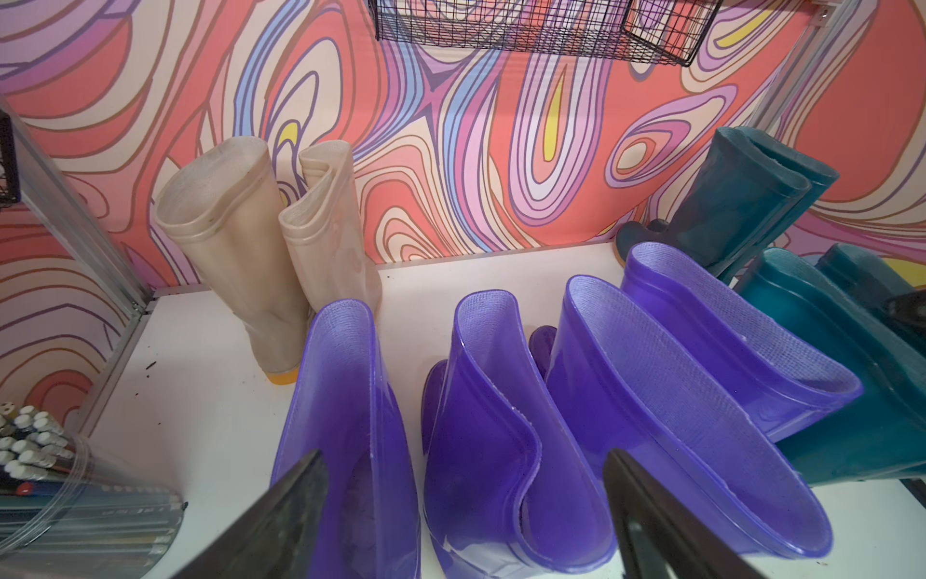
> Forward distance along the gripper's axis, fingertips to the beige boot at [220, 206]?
8.4 inches
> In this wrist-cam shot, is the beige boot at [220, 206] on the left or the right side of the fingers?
left
